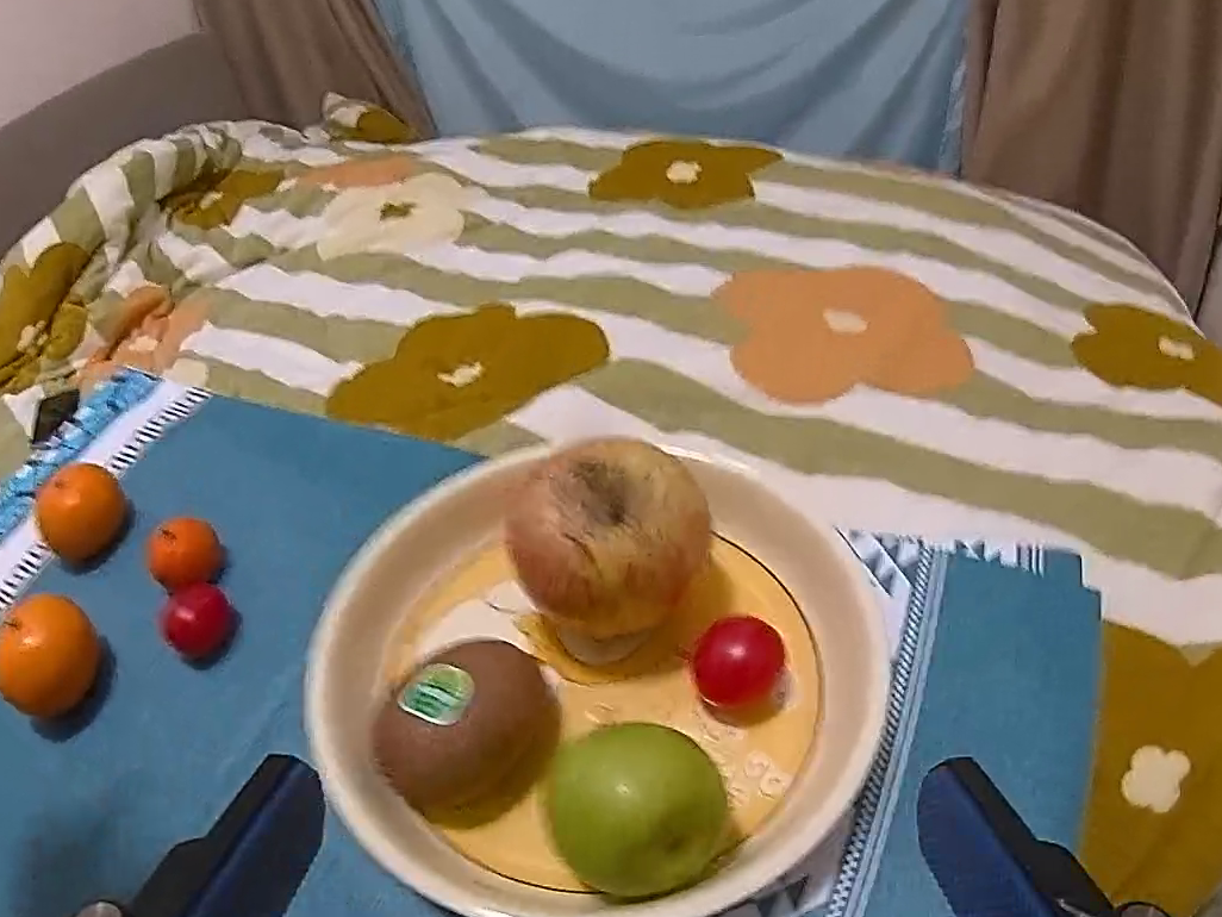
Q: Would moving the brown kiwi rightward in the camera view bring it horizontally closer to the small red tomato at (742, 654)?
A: yes
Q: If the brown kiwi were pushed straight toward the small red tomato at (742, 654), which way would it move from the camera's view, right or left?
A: right
